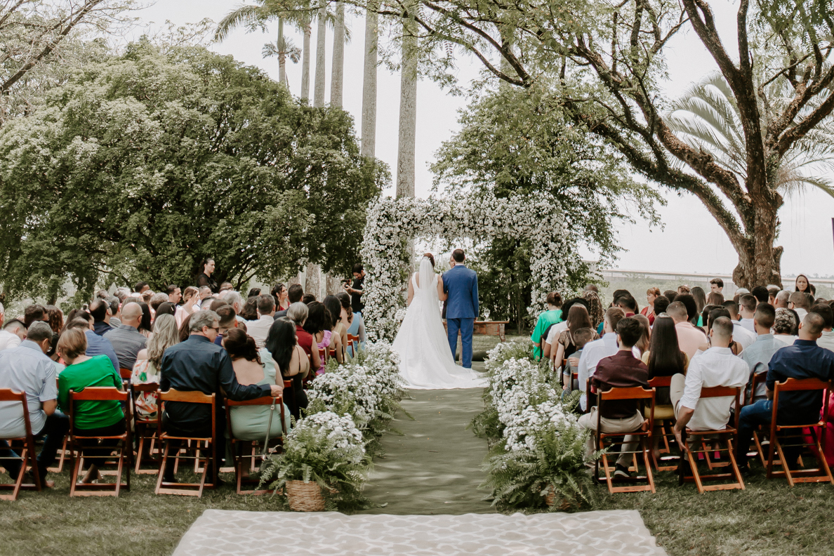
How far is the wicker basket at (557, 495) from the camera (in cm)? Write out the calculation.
Edges: (546, 485), (568, 509)
True span ≈ 24.9 cm
Span in pixels = sqrt((568 - 546)^2 + (509 - 485)^2) = 33 px
Focal length ≈ 760 px
Distance from the camera = focal length * true span / span in pixels = 760 * 24.9 / 33 = 573.5 cm
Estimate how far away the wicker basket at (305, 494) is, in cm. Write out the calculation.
Edges: (287, 497), (323, 497)
True span ≈ 28.2 cm
Span in pixels = 323 - 287 = 36 px
Distance from the camera = focal length * true span / span in pixels = 760 * 28.2 / 36 = 595.3 cm
